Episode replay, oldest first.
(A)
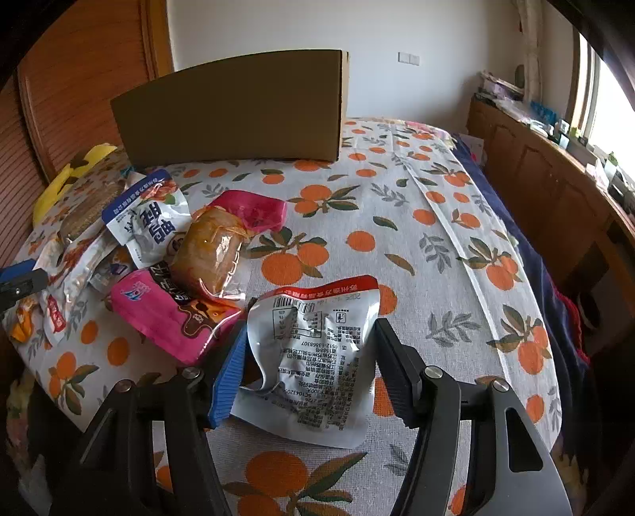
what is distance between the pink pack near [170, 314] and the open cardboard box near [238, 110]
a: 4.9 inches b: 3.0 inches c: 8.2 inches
c
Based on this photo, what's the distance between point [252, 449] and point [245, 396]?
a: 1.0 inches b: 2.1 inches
a
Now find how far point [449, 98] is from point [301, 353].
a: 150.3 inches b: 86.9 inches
b
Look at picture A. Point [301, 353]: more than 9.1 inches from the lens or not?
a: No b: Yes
a
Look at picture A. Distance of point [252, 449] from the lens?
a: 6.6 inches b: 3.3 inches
b
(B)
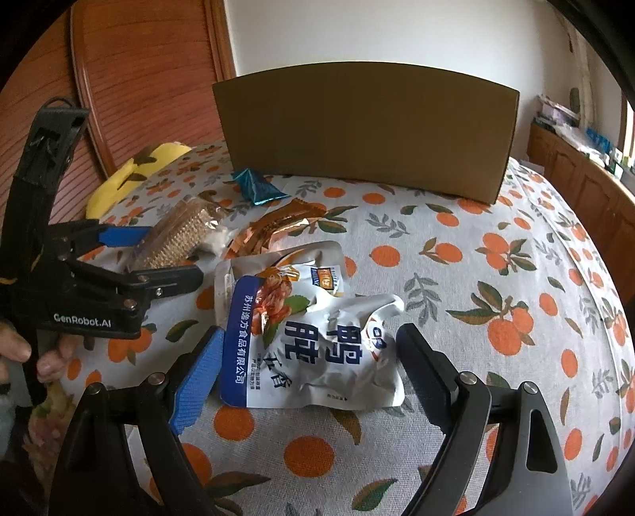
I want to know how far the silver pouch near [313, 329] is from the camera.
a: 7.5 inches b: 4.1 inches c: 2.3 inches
b
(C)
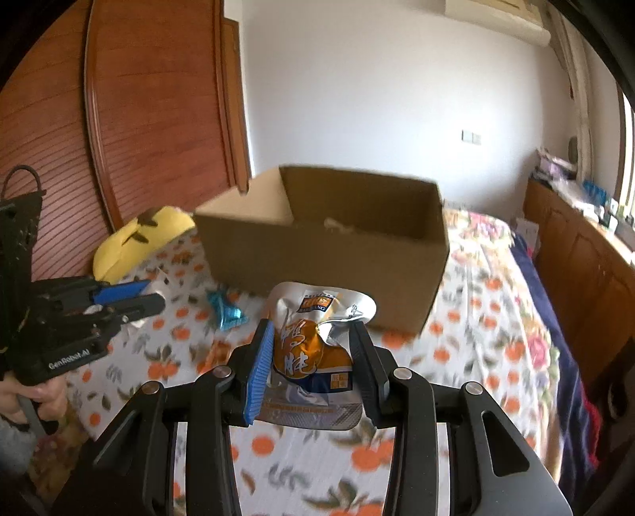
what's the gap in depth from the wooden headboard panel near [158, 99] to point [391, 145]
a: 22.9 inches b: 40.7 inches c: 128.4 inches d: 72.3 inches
b
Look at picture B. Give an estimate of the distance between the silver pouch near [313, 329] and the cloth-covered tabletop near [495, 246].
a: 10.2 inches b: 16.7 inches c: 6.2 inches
c
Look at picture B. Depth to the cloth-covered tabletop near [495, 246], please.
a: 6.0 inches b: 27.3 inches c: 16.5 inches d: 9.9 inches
a
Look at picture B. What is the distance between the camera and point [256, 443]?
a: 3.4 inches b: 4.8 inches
a
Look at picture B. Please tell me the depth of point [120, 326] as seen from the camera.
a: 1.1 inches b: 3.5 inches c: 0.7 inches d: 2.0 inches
b
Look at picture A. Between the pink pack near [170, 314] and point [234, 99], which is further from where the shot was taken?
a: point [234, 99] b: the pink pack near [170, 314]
a
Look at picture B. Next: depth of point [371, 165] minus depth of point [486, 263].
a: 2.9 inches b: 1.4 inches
a
